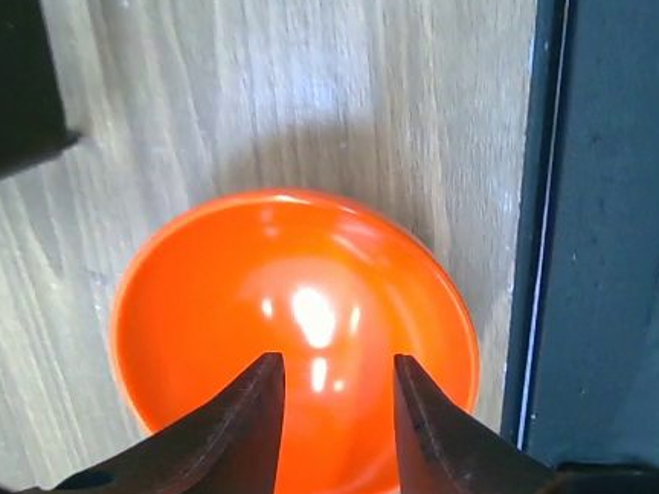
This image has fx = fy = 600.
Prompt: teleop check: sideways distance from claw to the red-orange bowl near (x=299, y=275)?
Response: 15 millimetres to the left

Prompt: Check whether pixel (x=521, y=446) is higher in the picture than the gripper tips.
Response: no

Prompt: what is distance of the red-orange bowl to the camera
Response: 208 millimetres

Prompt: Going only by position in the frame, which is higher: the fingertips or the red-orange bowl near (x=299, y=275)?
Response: the red-orange bowl near (x=299, y=275)

